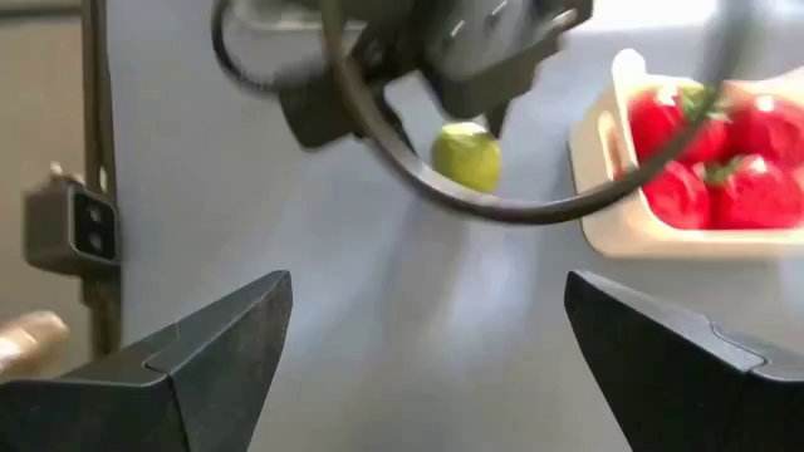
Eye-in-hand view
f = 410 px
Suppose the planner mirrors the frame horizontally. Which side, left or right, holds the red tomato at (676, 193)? Left
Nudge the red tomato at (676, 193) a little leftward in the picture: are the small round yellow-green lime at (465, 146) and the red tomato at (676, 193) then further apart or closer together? Closer together
